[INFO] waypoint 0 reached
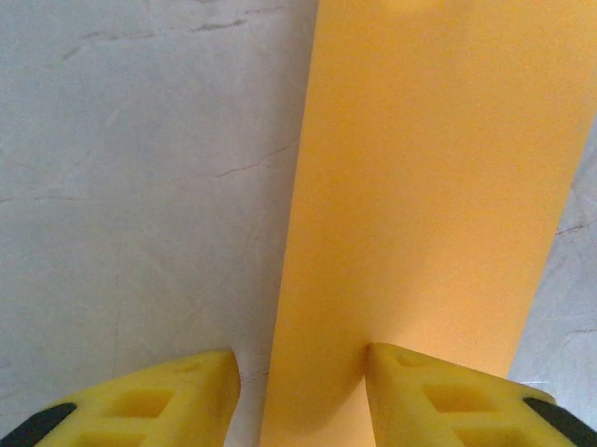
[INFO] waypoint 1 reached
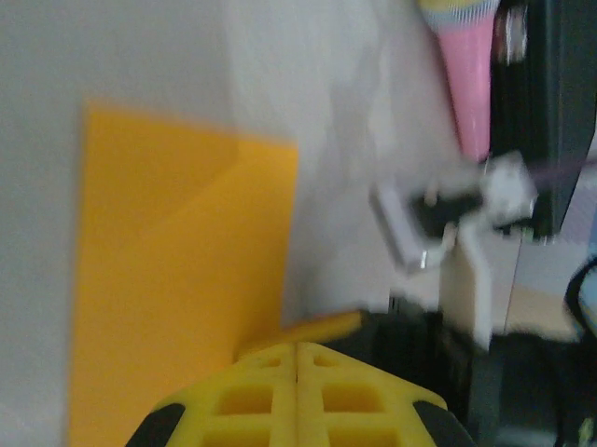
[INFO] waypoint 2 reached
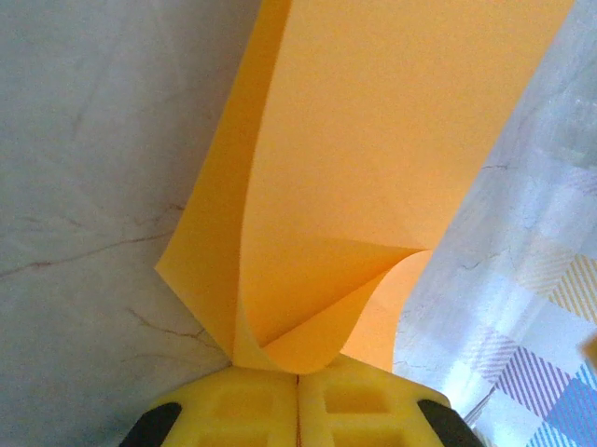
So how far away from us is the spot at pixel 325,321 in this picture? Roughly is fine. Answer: 3 in
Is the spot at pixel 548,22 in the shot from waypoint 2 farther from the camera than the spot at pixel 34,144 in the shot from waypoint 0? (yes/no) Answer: yes
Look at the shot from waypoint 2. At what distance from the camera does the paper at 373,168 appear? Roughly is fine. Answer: 3 in
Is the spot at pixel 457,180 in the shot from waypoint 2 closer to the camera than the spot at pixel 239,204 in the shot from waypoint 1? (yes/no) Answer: yes
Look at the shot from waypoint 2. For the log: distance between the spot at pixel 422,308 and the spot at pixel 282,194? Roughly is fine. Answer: 4 in
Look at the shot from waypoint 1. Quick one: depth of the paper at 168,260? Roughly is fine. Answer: 6 in
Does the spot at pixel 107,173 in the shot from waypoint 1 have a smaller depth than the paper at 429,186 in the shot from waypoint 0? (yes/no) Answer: no
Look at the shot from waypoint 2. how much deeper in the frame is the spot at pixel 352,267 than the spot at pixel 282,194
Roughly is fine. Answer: 1 in
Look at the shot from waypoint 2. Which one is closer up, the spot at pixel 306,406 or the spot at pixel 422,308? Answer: the spot at pixel 306,406
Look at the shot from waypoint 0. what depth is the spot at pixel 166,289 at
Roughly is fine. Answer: 3 in
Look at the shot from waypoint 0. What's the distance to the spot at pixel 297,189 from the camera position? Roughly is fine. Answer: 3 in
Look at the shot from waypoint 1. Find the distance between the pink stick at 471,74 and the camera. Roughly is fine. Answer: 10 in
